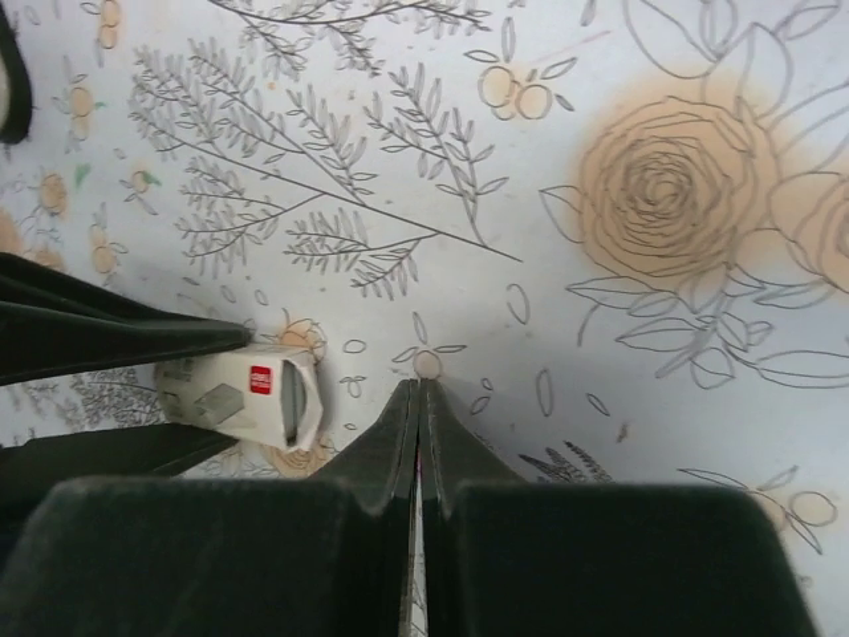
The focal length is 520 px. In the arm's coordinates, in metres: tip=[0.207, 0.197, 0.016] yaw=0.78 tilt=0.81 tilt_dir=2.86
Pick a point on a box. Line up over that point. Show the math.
Box: pixel (246, 394)
Where the gripper would land: (428, 386)
Offset right in the picture ≈ -0.054 m
Offset up in the picture ≈ -0.007 m
Picture right, in the arm's axes = (cos(yaw), sin(yaw)) = (cos(0.78), sin(0.78)) = (0.711, 0.703)
Picture up, in the arm's axes = (-sin(yaw), cos(yaw)) = (-0.703, 0.711)
Move = offset right × picture right + offset up × picture up = -0.054 × (0.711, 0.703) + (-0.007) × (-0.703, 0.711) = (-0.033, -0.043) m
New position = tip + move = (0.207, 0.197) + (-0.033, -0.043) = (0.174, 0.154) m
Distance to move = √((-0.033)² + (-0.043)²) = 0.054 m
Lined up already (within 0.02 m)? 0.054 ≥ 0.02, so no
